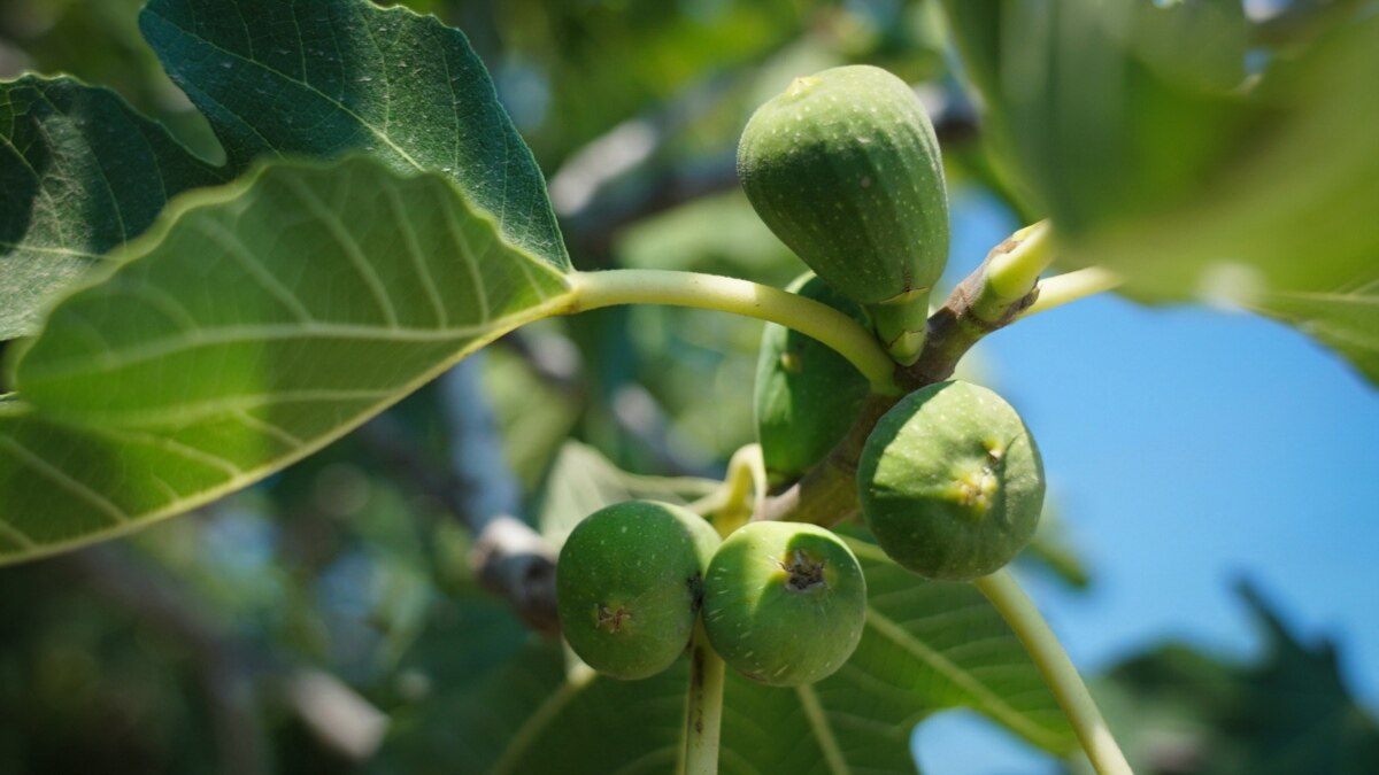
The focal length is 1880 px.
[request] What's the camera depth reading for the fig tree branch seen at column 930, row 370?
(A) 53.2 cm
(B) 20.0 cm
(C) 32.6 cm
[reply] (C)
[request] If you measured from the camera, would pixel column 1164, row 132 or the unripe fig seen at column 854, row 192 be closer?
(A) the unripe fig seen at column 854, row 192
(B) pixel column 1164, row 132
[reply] (B)
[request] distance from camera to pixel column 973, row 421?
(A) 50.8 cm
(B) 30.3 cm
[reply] (B)
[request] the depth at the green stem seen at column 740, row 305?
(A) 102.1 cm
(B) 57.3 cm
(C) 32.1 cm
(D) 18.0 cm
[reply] (C)
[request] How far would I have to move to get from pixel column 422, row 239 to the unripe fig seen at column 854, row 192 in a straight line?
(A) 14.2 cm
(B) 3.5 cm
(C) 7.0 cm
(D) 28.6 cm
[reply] (C)
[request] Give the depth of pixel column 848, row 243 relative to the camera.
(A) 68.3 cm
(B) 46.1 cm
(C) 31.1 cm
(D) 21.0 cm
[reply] (C)
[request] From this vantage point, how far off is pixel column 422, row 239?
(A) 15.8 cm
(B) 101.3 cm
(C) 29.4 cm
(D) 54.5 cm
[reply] (C)
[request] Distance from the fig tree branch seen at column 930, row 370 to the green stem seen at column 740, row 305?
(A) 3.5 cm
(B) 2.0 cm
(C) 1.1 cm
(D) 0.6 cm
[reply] (A)
